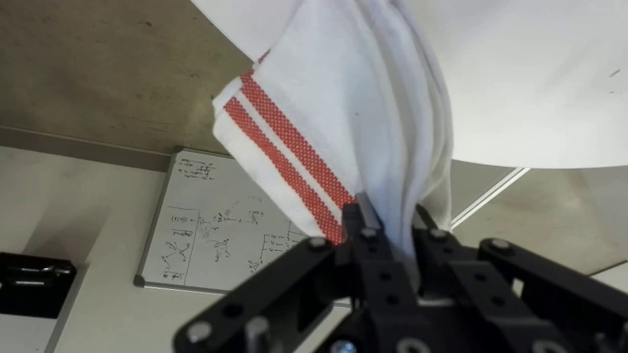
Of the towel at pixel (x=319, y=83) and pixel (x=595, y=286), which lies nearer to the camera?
Pixel (x=595, y=286).
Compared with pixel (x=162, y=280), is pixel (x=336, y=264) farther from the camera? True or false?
False.
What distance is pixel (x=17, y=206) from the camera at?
133.1 cm.
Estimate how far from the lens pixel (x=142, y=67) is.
128.9 cm.
